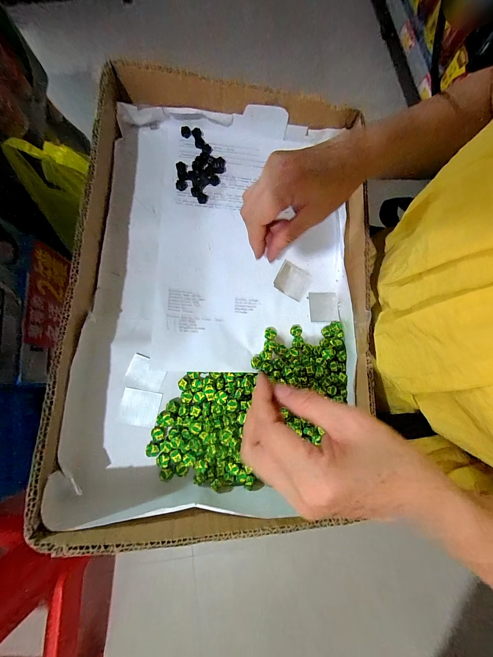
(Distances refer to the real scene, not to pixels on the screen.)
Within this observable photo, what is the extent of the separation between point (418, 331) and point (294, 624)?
0.944m

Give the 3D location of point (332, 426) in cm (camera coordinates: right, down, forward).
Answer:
(5.4, 6.1, 16.4)

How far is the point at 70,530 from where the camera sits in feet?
0.627

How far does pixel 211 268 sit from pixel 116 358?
138mm

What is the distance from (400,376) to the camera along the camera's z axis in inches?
8.01

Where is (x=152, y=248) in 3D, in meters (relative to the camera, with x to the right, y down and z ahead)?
(-0.103, -0.089, 0.290)

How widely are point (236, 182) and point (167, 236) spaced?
11.1 cm

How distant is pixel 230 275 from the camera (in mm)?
301

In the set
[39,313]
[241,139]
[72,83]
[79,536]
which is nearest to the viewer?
[79,536]

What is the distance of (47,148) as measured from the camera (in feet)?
1.321

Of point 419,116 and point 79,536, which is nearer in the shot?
point 79,536

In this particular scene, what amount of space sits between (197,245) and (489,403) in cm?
28.2

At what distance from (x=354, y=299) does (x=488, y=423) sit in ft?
0.524

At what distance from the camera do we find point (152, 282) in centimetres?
28.4

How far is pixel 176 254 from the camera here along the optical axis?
293mm

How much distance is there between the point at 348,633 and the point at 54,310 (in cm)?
103.9

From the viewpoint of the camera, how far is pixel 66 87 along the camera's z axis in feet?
3.223

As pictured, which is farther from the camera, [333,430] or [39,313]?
[39,313]

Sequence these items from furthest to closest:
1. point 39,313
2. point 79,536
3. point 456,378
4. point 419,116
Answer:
point 39,313, point 419,116, point 79,536, point 456,378

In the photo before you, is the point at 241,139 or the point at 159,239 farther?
the point at 241,139

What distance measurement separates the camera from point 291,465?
0.151 meters

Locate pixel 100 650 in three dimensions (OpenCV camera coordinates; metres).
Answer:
(-0.319, 0.704, 0.572)

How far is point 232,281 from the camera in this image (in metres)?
0.301
